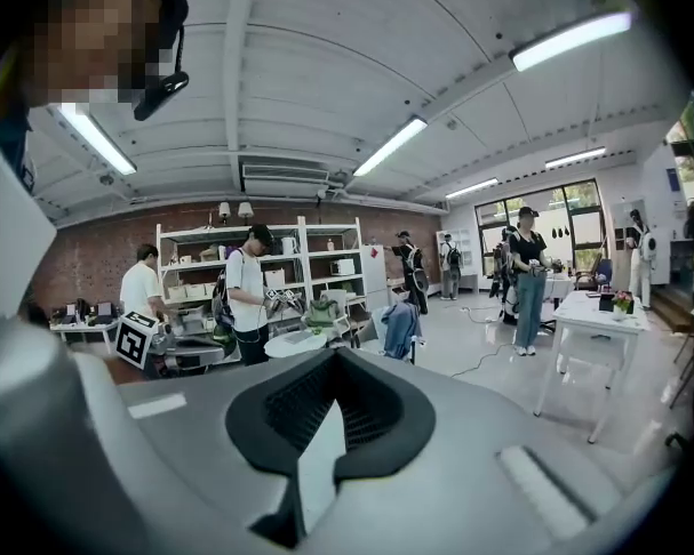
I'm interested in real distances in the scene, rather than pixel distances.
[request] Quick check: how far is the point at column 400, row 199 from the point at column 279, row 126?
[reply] 3556 mm
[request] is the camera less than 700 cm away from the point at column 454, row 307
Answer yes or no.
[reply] Yes
